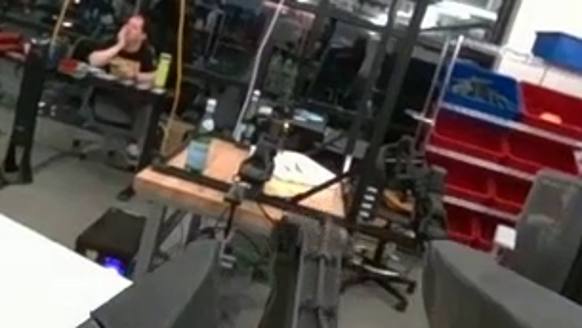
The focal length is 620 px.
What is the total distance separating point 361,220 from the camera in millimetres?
2286

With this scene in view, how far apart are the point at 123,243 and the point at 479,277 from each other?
230.8 centimetres

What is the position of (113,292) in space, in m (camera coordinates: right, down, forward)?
(-0.234, 0.170, 0.804)

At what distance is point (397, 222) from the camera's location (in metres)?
2.408

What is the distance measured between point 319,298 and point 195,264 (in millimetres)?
492

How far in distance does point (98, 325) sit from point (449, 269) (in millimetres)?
51

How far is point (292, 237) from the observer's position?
0.675m

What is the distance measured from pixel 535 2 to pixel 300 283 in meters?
4.537

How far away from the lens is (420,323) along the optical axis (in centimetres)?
361.6

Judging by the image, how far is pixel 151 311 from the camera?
7.5 cm

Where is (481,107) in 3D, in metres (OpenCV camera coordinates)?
(1.152, -0.341, 3.786)

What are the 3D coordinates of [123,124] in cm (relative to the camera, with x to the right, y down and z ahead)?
(-124.7, -28.9, 453.8)

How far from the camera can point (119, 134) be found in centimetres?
456.1

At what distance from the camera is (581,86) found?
388.7 centimetres

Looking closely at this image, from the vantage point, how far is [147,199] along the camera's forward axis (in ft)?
6.720

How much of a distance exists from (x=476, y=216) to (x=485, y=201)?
0.108 m

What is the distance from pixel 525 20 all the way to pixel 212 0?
7.639 feet

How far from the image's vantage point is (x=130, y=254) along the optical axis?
220.8 cm
